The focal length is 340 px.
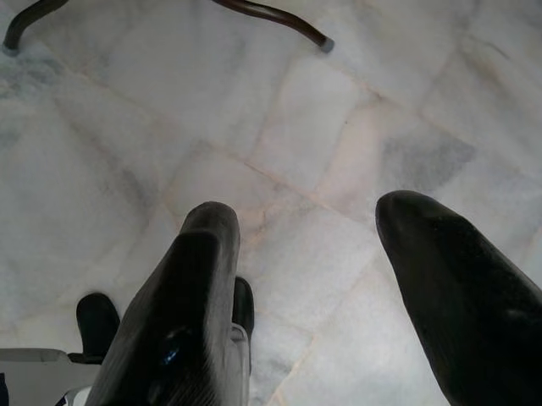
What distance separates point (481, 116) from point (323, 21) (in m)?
0.38

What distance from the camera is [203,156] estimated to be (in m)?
0.67

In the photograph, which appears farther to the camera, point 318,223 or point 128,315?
point 318,223

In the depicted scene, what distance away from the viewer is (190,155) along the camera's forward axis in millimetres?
671

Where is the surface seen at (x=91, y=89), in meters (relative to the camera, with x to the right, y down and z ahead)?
(-0.360, -0.227, 0.677)

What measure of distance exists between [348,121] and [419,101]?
155 mm

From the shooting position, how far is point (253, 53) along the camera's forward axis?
0.69 metres

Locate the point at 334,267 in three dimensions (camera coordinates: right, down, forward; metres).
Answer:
(0.123, 0.126, 0.662)

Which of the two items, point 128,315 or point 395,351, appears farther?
point 395,351

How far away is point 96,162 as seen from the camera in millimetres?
665

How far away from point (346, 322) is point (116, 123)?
594mm

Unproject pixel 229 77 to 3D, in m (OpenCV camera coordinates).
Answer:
(-0.083, -0.252, 0.684)

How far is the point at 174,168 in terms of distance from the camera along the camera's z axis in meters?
0.67

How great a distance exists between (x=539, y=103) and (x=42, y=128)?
1012mm

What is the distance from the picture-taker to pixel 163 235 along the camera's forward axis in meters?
0.66

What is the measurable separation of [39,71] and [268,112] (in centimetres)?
46.7

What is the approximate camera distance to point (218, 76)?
684 mm

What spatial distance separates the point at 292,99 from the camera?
2.243ft

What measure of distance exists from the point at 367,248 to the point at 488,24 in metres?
0.56

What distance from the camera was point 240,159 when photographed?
0.67 metres
